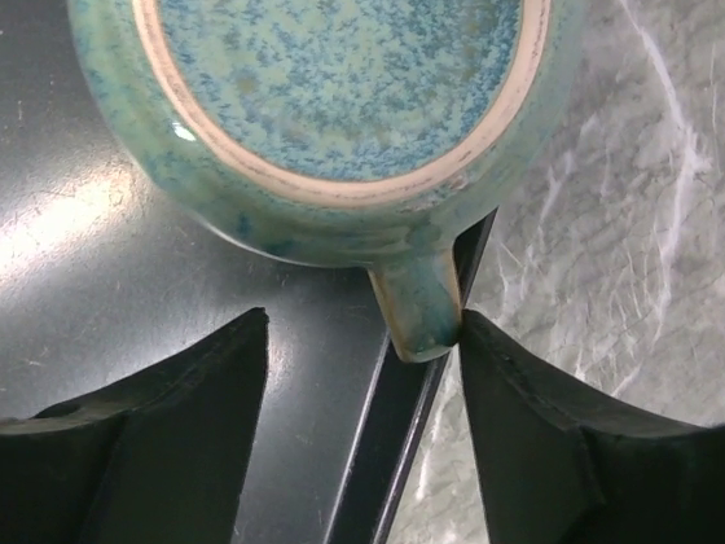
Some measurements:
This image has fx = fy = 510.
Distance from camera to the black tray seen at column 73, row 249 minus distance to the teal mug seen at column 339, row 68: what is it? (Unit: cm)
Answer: 8.6 cm
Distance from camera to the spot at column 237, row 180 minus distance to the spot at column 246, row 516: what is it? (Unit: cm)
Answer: -12.0 cm
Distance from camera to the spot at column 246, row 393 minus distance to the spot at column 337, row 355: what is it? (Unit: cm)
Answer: -7.0 cm
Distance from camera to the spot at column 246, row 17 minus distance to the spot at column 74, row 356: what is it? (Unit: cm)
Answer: -10.0 cm
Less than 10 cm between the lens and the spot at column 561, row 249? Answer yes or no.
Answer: No
